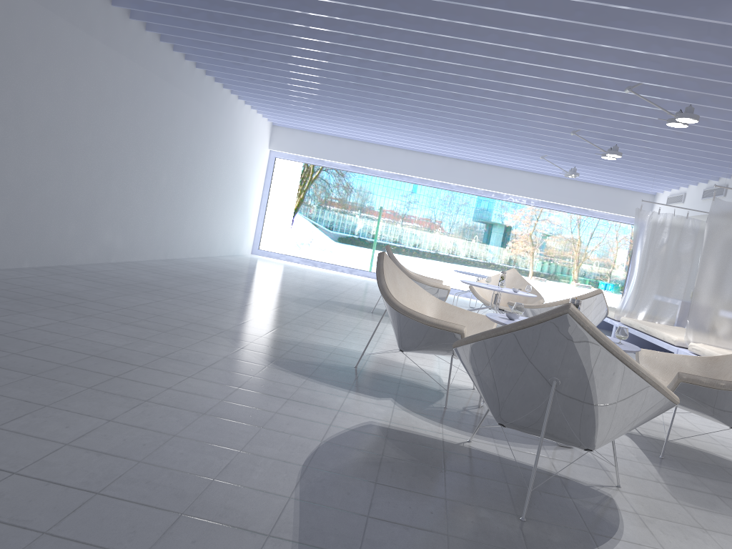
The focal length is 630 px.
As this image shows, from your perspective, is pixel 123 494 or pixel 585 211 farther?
pixel 585 211

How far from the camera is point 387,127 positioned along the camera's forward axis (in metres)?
9.83

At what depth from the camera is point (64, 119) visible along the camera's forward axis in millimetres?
5519

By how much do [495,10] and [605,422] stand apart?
2.96 metres

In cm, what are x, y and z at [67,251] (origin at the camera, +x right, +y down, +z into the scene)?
(-281, -22, 597)

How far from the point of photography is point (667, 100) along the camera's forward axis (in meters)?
5.74

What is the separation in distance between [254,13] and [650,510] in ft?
15.6

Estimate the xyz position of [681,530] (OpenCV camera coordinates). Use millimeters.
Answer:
(1174, 951, 2359)

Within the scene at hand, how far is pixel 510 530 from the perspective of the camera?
207 cm

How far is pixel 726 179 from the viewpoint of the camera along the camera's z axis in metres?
8.46

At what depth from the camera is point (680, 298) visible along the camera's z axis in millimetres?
8476

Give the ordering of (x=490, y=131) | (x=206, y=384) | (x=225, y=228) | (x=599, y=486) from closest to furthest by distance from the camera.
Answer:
(x=599, y=486) < (x=206, y=384) < (x=490, y=131) < (x=225, y=228)

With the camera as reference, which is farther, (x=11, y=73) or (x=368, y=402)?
(x=11, y=73)

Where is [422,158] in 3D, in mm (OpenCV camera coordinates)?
(1023, -2117, 11552)

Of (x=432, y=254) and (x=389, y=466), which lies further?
(x=432, y=254)

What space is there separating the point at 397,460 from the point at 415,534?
1.97ft

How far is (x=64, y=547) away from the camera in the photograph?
1491 millimetres

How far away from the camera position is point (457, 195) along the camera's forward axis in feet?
43.6

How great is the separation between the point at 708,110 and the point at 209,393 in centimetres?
514

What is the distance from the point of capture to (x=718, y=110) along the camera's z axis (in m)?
5.69

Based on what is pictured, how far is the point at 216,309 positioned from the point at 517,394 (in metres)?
3.29

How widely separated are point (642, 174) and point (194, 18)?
683 cm

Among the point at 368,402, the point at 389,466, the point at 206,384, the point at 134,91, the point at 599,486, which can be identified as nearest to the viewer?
the point at 389,466
